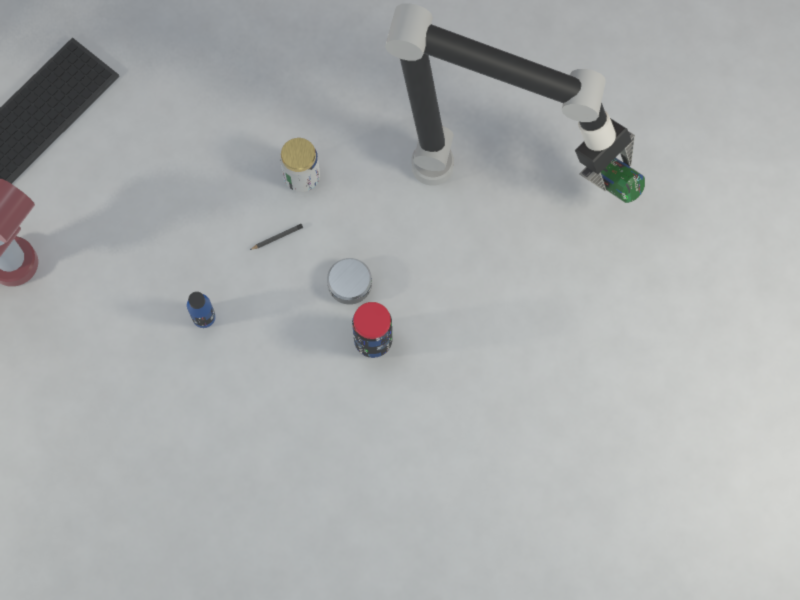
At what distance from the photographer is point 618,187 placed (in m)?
2.609

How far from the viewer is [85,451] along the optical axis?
262.6cm

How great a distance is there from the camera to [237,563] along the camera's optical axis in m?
2.562

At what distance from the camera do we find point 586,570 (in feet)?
8.393

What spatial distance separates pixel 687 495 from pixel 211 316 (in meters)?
0.940

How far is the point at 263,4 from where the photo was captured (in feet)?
9.588

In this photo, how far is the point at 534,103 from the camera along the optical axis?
285.2cm

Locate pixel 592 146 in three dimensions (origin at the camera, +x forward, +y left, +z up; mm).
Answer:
(2534, -343, 273)

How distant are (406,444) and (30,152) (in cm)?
94.2

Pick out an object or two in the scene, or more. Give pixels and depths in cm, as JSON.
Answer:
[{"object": "jar", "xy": [372, 329], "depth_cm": 256.3}, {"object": "bottle", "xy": [200, 310], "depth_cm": 262.1}]

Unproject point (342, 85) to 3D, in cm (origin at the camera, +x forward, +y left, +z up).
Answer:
(286.4, 11.6, 43.2)

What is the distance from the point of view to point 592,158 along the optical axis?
8.328ft

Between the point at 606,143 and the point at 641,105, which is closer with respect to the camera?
the point at 606,143

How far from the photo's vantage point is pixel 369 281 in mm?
2695

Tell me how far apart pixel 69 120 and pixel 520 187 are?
0.903 meters

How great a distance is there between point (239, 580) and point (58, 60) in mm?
1107
